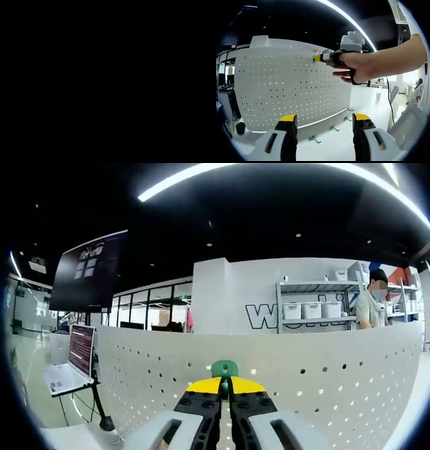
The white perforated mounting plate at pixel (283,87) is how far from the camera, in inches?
9.5 in.
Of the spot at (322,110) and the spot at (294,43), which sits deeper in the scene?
The spot at (294,43).
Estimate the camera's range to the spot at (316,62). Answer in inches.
12.8 in.
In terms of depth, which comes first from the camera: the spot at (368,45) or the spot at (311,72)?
The spot at (311,72).
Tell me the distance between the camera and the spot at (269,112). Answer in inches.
8.0 in.
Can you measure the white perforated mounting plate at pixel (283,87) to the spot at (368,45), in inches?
176.6 in.
